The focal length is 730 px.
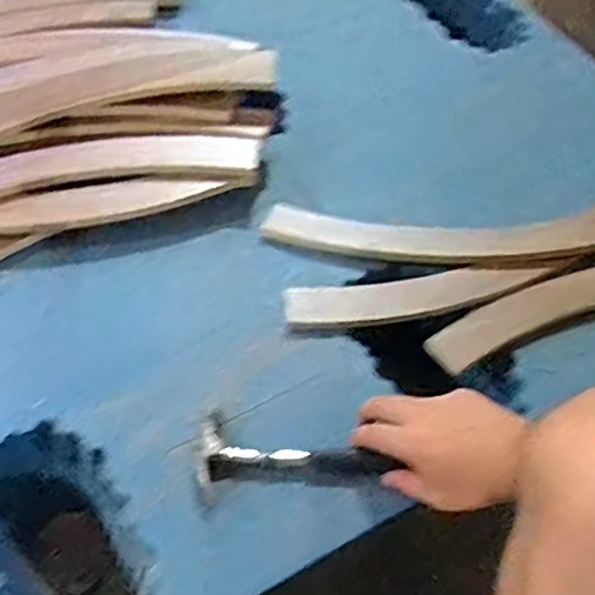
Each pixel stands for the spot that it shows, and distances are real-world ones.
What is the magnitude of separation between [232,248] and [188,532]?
1.081 feet

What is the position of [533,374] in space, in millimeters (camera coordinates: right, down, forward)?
(243, 81, 753)

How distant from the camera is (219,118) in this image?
2.876 ft

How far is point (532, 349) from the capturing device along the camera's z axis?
0.756 meters

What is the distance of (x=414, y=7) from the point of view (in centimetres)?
112.5

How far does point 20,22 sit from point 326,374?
633 mm

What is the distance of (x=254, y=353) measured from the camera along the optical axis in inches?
29.33

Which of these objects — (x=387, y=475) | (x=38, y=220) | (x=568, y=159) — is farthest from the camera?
(x=568, y=159)

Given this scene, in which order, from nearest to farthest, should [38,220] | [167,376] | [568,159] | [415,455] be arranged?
[415,455], [167,376], [38,220], [568,159]

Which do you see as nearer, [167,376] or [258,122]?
[167,376]

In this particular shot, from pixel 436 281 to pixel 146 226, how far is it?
33.6 centimetres

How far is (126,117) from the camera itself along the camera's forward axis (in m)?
0.888

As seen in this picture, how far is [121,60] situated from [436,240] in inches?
17.95

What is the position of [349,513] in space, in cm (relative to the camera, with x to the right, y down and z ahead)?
(4.7, 19.6, 64.9)

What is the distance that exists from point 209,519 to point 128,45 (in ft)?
2.031

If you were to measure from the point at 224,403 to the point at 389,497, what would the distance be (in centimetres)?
18.1

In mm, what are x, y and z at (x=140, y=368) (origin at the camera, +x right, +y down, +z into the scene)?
(-161, 74, 741)

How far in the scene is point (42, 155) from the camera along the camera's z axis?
2.774ft

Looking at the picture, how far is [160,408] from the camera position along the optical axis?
70.2 cm

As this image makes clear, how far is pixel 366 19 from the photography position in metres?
1.144

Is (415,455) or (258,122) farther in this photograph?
(258,122)

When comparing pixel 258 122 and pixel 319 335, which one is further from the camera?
pixel 258 122

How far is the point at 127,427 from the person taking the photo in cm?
68.6
